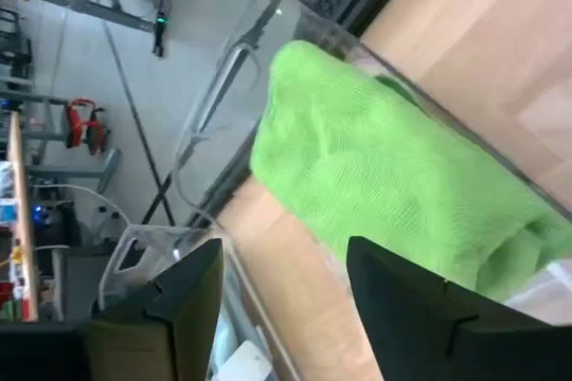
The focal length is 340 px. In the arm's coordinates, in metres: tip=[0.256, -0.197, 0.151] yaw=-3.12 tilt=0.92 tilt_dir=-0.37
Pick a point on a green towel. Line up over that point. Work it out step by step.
Green towel: pixel (380, 178)
Spot straight below the gripper: (407, 228)
Offset right in the image ≈ -0.014 m
Offset up in the image ≈ 0.023 m
Image right, in the arm's axes = (cos(yaw), sin(yaw)) = (cos(-3.12), sin(-3.12)) = (-1.000, -0.022)
Image up, in the arm's axes = (-sin(yaw), cos(yaw)) = (0.022, -1.000)
Move = offset right × image right + offset up × image up = -0.014 × (-1.000, -0.022) + 0.023 × (0.022, -1.000) = (0.015, -0.023) m
New position = tip + move = (0.256, -0.197) + (0.015, -0.023) = (0.271, -0.220) m
Length of the move = √(0.015² + (-0.023)²) = 0.027 m
Lined up before the move (within 0.02 m)? 0.027 ≥ 0.02, so no
